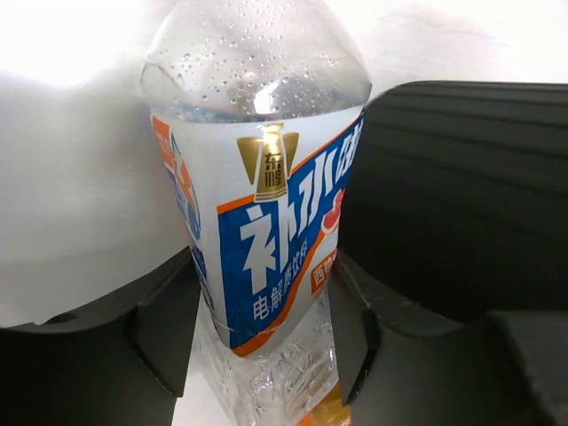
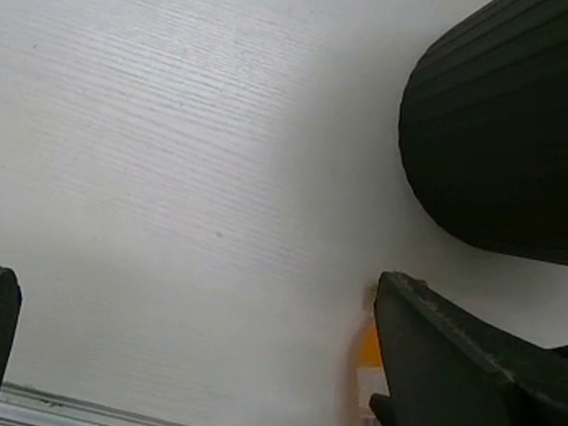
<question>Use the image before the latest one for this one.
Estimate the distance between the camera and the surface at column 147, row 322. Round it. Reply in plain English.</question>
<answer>Roughly 7 centimetres from the viewpoint.</answer>
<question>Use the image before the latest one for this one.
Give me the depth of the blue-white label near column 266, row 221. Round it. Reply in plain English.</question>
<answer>The blue-white label near column 266, row 221 sits about 9 centimetres away.</answer>
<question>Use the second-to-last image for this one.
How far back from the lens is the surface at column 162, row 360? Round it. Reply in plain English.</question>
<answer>8 centimetres, roughly.</answer>
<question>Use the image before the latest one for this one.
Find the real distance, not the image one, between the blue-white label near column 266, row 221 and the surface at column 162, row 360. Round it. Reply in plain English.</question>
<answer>Estimated: 4 centimetres.</answer>
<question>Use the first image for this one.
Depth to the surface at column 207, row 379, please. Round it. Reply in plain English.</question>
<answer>Its depth is about 20 centimetres.</answer>
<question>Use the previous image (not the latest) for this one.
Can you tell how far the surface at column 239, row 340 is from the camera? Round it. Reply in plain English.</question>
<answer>Roughly 11 centimetres.</answer>
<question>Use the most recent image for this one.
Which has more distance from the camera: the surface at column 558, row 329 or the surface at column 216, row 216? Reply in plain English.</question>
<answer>The surface at column 558, row 329 lies farther out.</answer>
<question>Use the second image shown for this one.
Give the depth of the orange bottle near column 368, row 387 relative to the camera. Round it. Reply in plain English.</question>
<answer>It's 46 centimetres away.</answer>
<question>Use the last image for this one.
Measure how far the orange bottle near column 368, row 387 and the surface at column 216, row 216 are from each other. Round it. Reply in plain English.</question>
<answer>It comes to 16 centimetres.</answer>
